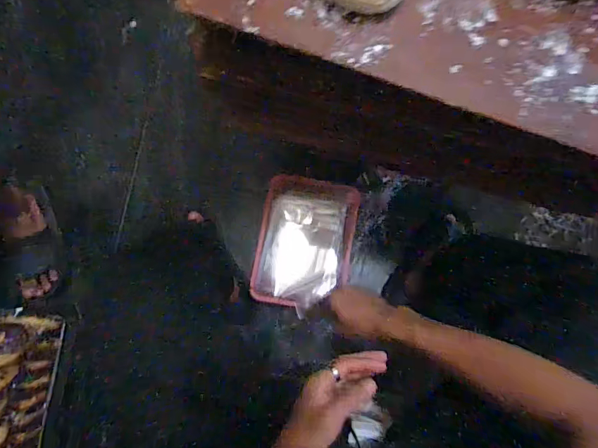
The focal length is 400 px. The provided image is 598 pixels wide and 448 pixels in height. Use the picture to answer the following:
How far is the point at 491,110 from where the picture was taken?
1.133 ft

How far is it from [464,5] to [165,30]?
2.963 feet

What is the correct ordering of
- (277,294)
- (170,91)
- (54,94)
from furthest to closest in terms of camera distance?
(54,94), (170,91), (277,294)

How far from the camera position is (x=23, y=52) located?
1084 mm

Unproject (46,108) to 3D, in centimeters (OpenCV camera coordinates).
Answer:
(-70.1, -31.7, 112.6)

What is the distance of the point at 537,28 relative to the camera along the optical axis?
0.351m

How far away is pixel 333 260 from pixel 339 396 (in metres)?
0.490

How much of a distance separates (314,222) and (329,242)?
5.5cm

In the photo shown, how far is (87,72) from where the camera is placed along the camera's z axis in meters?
1.180

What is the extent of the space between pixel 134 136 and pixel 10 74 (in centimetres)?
40.0

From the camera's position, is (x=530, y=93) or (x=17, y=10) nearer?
(x=530, y=93)

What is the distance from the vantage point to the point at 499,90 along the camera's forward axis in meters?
0.347

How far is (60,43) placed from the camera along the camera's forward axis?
113.4cm

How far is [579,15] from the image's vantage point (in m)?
0.354

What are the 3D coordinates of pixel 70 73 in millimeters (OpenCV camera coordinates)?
(-647, -425, 1156)

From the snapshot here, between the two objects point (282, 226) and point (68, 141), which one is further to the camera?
point (68, 141)

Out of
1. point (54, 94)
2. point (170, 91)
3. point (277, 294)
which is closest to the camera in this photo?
point (277, 294)

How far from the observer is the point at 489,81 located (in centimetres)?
34.8

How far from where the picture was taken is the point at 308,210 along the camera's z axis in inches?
34.10

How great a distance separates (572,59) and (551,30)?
3.1 centimetres

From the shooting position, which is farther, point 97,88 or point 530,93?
point 97,88

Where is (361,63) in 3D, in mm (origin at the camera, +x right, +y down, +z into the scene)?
(54, -135, 341)

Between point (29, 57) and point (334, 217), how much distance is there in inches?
36.86
